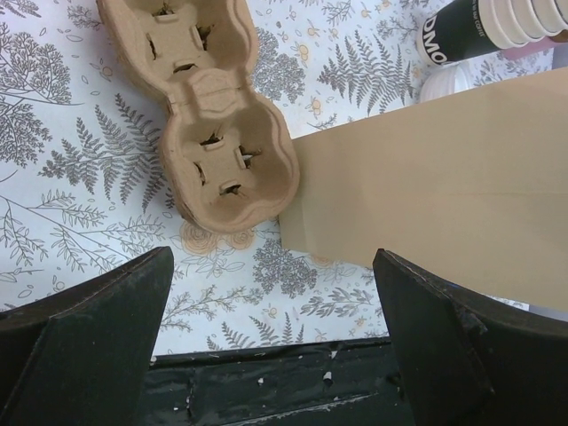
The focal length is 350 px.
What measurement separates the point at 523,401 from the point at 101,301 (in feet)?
0.310

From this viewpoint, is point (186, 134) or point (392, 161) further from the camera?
point (186, 134)

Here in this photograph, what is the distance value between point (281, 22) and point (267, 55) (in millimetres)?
42

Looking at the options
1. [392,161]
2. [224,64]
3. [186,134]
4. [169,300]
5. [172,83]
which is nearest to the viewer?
[392,161]

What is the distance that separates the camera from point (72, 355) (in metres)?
0.076

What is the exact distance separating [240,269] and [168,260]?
211mm

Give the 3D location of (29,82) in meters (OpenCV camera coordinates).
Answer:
(-0.188, -0.101, 0.261)

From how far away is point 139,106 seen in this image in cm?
30.0

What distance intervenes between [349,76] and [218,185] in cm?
21.9

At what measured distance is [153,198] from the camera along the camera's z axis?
1.011ft

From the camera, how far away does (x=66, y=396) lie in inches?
2.94

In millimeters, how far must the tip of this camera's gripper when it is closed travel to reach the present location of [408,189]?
118

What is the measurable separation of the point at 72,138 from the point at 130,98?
58 mm

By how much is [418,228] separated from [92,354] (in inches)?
7.61

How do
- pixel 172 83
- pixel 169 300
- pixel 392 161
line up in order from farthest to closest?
pixel 169 300 → pixel 172 83 → pixel 392 161

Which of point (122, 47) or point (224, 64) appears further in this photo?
point (224, 64)

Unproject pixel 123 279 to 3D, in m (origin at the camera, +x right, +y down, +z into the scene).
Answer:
(-0.045, 0.019, 0.103)

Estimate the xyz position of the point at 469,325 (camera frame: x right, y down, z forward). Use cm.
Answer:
(4.3, 2.4, 7.7)

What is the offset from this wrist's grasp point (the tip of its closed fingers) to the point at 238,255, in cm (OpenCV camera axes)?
(-3.8, 2.1, 20.1)

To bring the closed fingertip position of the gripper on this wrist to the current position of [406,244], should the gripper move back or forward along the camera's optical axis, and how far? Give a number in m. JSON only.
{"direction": "forward", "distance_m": 0.081}

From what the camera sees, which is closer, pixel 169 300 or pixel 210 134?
pixel 210 134

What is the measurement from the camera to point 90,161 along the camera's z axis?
28.3 cm

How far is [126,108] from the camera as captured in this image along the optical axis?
29.5 centimetres

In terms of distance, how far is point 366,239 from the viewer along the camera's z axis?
26.1cm

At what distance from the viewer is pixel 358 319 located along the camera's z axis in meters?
0.434

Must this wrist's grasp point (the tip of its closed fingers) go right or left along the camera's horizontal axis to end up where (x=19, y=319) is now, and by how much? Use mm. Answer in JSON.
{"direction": "left", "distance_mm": 52}

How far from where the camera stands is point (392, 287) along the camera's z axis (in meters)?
0.127
